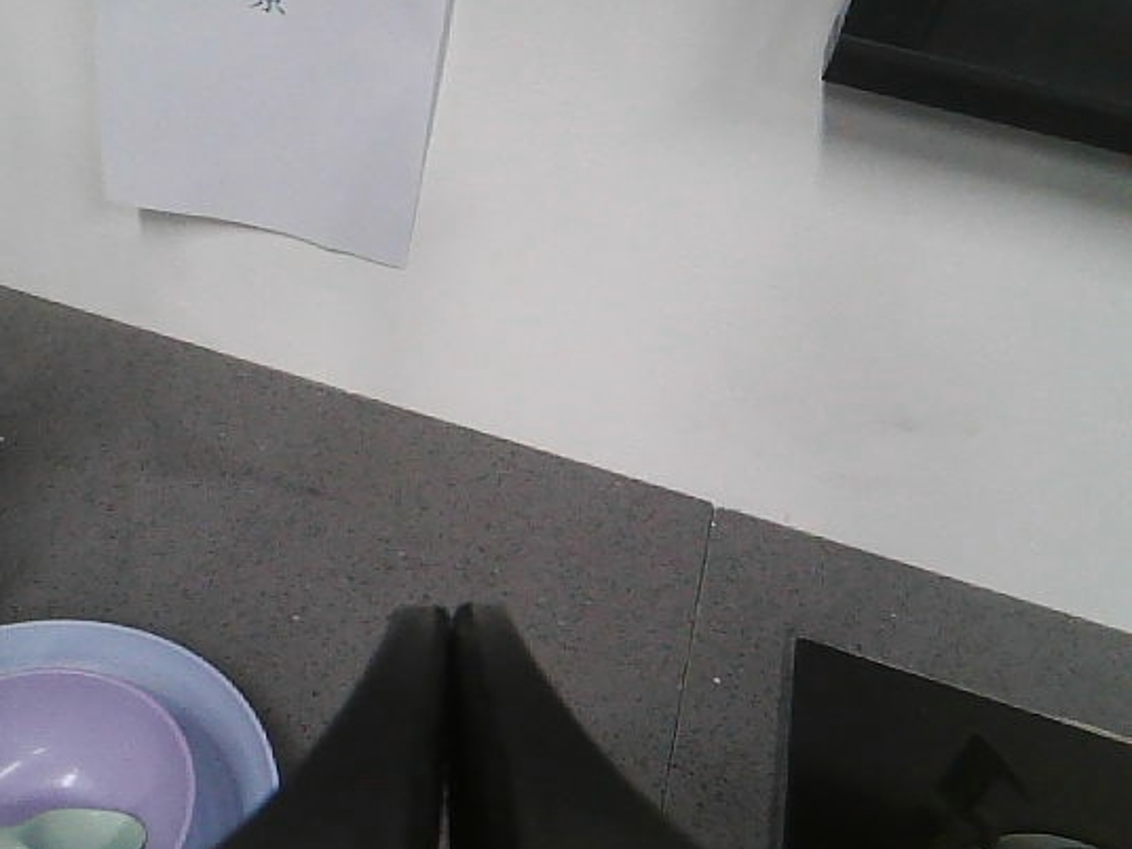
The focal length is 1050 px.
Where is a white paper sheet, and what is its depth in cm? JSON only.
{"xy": [271, 72], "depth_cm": 63.9}
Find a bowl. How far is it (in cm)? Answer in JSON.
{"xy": [26, 744], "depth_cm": 47.8}
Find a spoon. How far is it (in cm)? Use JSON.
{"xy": [72, 843], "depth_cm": 45.4}
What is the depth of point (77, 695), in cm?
47.8
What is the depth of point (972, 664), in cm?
64.4
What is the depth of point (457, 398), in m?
0.749
